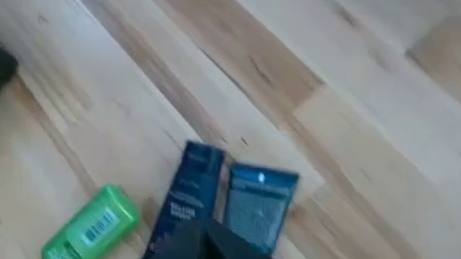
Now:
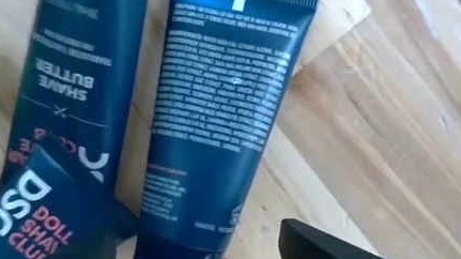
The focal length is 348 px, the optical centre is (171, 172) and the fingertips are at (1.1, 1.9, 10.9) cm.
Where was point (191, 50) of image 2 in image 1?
[239, 199]
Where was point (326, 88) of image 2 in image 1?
[308, 217]
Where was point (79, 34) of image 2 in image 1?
[190, 193]
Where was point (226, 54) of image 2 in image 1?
[255, 200]
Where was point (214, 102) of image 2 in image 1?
[250, 222]
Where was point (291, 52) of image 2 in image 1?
[286, 200]
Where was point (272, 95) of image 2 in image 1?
[278, 220]
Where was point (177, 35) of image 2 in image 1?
[233, 192]
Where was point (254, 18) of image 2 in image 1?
[267, 185]
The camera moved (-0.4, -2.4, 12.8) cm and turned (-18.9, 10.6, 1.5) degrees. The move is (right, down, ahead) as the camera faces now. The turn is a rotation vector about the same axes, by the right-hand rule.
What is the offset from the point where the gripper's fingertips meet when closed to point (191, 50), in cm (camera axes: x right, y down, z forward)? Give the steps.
In image 1: (239, 199)
Lens distortion: small
Without the rotation = (239, 199) rotated by (18.9, -10.6, -1.5) degrees = (173, 82)
Shift in y = 82 - 50 = 32 px
Pixels from centre = 82 - 172 = -90 px
Depth = (focal length * move down - pixels from centre * move ahead) / shift = (348 * (-2.4) - (-90) * 12.8) / 32 = (-835.2 - (-1152)) / 32 = 316.8 / 32 = 9.9 cm
Right of the camera = (x - centre x) * depth / focal length = (191 - 171) * 9.9 / 348 = 0.6 cm
Down from the camera = (y - centre y) * depth / focal length = (50 - 172) * 9.9 / 348 = -3.5 cm
Offset = (right, down, depth) - fingertips = (0.6, -3.5, 9.9) - (1.1, 1.9, 10.9) = (-0.5, -5.4, -1.0) cm
Is that point where the fingertips would close? no
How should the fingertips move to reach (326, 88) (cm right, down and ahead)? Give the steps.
In image 1: (308, 217)
Lens distortion: small
Without the rotation = (308, 217) rotated by (18.9, -10.6, -1.5) degrees = (238, 99)
Shift in x = 238 - 326 = -88 px
Pixels from centre = 238 - 171 = 67 px
Depth = (focal length * move right - pixels from centre * move ahead) / shift = (348 * (-0.4) - 67 * 12.8) / (-88) = (-139.2 - 857.6) / (-88) = -996.8 / (-88) = 11.3 cm
Right of the camera = (x - centre x) * depth / focal length = (326 - 171) * 11.3 / 348 = 5.0 cm
Down from the camera = (y - centre y) * depth / focal length = (88 - 172) * 11.3 / 348 = -2.7 cm
Offset = (right, down, depth) - fingertips = (5.0, -2.7, 11.3) - (1.1, 1.9, 10.9) = (3.9, -4.6, 0.4) cm
Is that point where the fingertips would close? no
